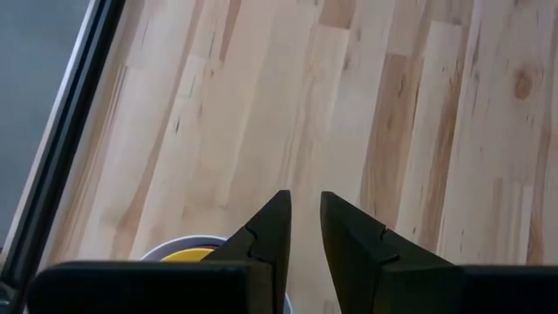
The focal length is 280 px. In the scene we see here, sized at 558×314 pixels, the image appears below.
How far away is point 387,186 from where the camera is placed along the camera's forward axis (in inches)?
11.77

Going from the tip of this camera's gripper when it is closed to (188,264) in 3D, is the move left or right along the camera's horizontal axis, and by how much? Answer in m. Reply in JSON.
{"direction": "left", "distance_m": 0.022}

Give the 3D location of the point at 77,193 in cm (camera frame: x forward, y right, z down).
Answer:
(31.0, -22.7, 3.7)

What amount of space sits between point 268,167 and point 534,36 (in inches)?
13.27

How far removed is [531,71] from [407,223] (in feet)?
0.730

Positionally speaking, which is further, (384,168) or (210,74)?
(210,74)

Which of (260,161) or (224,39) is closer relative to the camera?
(260,161)

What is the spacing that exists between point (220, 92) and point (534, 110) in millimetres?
347

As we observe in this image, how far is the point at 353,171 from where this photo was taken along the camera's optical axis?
0.303 metres

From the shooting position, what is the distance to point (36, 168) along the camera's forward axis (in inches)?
12.06

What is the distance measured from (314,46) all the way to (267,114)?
0.097 m

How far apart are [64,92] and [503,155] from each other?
0.492 meters

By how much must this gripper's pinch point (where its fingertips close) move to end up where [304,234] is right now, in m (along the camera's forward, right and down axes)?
(0.185, 0.014, 0.059)

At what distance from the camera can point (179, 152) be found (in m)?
0.313

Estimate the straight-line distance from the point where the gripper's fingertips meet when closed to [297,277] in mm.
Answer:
206

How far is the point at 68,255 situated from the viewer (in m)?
0.300

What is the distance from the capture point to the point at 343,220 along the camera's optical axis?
0.260ft

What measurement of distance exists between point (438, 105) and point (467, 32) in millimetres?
95

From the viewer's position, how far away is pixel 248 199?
302 millimetres

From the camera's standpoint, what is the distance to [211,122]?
317 millimetres

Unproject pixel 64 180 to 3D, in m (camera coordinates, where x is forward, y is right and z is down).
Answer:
(0.311, -0.242, 0.023)

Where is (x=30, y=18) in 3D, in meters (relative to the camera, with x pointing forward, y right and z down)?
(0.341, -0.305, -0.172)

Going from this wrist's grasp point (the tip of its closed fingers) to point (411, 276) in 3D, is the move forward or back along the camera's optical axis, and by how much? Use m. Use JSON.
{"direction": "back", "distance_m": 0.063}

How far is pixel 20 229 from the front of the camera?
29.4cm

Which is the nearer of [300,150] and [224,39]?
[300,150]
